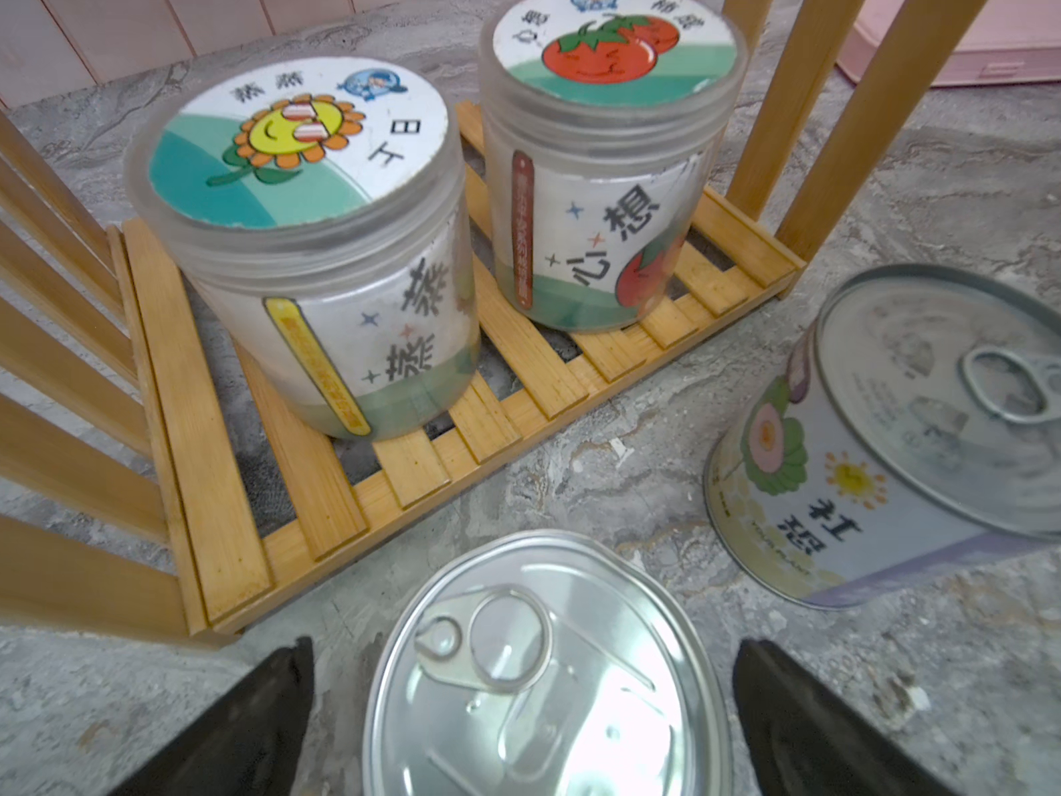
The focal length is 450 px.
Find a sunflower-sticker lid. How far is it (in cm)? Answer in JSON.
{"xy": [304, 136], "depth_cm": 11.2}
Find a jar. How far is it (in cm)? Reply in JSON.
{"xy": [296, 175], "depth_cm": 10.4}
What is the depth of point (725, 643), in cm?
15.3
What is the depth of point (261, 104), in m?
0.120
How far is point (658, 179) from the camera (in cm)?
13.5
